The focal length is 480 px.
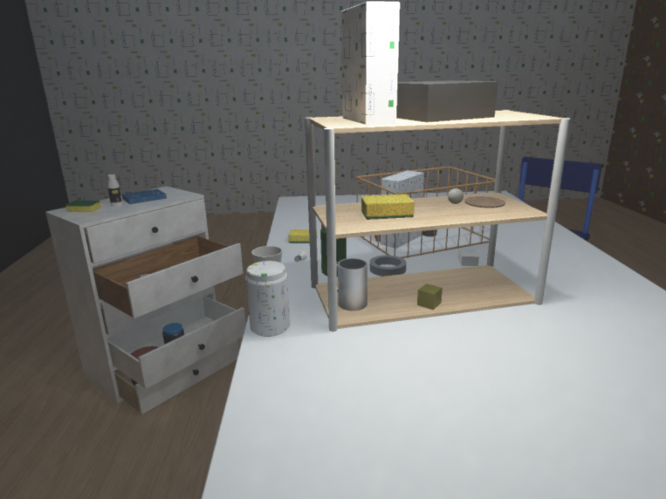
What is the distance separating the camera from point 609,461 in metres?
0.700

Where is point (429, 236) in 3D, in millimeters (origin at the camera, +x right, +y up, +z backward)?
(331, 43, -1642)

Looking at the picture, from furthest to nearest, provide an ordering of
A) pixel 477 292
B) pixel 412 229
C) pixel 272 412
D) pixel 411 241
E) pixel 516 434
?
pixel 411 241 → pixel 477 292 → pixel 412 229 → pixel 272 412 → pixel 516 434

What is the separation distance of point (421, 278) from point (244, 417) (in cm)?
65.8

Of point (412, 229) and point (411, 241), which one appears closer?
point (412, 229)

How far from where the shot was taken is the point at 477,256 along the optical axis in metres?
1.384

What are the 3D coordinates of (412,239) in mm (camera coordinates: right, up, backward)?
(268, 34, -1609)

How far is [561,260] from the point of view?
142.3cm

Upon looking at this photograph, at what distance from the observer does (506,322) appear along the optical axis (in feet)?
3.561

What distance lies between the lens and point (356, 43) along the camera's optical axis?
37.64 inches

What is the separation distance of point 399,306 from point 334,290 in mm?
202

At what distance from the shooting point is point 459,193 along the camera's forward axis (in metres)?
1.173

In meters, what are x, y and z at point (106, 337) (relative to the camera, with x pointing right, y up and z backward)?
(-0.936, -0.363, -1.989)

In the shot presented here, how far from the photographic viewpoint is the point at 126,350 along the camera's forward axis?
2.141 metres

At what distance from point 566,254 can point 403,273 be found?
1.749ft

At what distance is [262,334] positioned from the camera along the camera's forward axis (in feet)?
3.412

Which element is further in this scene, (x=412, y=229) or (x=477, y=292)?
(x=477, y=292)

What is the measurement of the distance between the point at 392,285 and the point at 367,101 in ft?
1.664

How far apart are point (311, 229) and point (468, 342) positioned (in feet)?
1.538

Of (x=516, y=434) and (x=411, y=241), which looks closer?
(x=516, y=434)

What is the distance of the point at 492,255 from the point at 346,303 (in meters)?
0.492

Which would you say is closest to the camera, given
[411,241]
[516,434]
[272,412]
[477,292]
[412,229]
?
[516,434]

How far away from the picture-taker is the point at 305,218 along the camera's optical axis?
1.871 m
